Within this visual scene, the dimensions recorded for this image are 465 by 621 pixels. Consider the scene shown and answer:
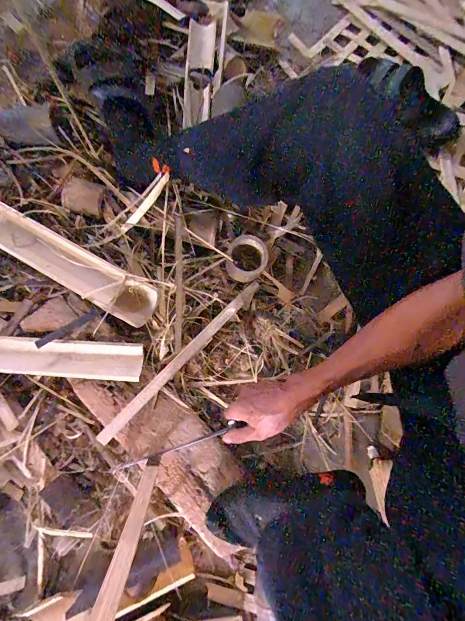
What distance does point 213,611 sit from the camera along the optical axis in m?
0.519

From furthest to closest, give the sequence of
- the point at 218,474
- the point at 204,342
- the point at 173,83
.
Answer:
the point at 173,83 → the point at 204,342 → the point at 218,474

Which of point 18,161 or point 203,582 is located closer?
point 203,582

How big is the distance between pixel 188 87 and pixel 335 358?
624mm

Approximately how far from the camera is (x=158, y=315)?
56.7cm

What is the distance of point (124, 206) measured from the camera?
1.990 feet

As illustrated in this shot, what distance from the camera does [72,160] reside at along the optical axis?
25.11 inches

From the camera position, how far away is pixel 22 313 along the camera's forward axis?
0.599 metres

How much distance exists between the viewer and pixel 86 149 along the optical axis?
2.065ft

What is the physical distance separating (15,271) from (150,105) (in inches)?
16.78

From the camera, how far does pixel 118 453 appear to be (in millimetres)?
553

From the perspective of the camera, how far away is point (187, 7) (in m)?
0.689

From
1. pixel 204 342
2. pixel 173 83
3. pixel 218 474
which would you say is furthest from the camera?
pixel 173 83

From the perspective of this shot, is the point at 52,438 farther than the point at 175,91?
No

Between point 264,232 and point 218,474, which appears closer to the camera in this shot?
point 218,474

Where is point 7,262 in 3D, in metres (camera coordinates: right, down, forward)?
(-0.427, -0.091, 0.609)

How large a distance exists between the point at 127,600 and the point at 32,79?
0.945 metres

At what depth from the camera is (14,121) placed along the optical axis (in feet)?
2.089

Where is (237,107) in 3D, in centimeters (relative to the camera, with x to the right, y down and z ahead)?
(1.0, -37.2, 58.9)

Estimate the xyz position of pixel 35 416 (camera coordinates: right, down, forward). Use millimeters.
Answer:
(-341, 183, 554)

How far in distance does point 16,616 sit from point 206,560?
0.304 meters

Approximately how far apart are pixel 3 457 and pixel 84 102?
664 millimetres

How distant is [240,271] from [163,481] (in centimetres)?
38.2
